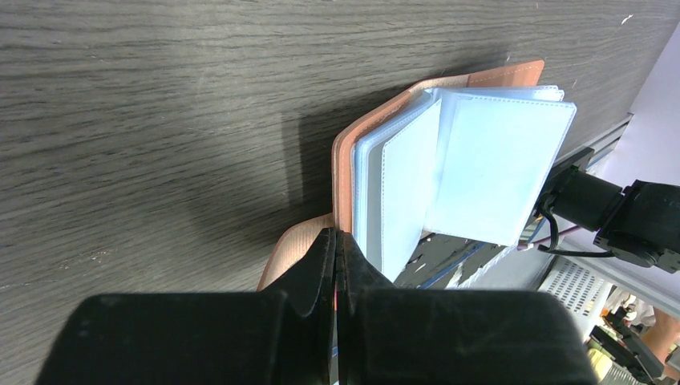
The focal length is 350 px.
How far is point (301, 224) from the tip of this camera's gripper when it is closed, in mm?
14

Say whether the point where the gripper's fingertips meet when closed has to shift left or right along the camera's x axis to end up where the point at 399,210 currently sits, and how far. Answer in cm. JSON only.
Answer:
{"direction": "right", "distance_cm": 3.2}

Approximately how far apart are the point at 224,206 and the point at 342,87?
0.216ft

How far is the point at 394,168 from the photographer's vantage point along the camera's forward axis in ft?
0.481

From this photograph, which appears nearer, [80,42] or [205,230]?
[80,42]

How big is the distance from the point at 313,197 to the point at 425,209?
7.9cm

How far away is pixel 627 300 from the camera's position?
1091mm

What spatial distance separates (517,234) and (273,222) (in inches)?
5.99

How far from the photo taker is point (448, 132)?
181 millimetres

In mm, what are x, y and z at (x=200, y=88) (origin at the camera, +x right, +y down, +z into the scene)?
(-42, -31, 103)

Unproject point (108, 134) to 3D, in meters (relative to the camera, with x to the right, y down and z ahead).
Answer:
(-0.063, -0.016, 0.093)

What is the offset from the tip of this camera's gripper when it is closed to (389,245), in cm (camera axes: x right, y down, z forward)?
(2.8, 0.7, 2.2)

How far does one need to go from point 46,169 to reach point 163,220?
36mm

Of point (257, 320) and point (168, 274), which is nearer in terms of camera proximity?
point (257, 320)

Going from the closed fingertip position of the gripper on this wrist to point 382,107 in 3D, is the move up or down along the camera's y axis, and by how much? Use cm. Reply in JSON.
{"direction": "up", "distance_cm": 5.4}

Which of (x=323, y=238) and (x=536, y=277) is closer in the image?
(x=323, y=238)

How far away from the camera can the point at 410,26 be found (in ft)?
0.486

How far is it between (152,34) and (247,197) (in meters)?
0.064

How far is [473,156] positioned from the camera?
0.185 metres

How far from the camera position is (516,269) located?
56.5 cm

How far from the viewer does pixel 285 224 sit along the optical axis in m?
0.155

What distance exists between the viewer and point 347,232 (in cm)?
14.4

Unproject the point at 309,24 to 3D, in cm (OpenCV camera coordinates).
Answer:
(-1.0, -5.7, 11.7)

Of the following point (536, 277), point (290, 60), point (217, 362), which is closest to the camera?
point (217, 362)

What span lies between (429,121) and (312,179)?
6.3 cm

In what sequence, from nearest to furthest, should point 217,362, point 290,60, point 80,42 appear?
point 217,362 < point 80,42 < point 290,60

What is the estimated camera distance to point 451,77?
17.5 centimetres
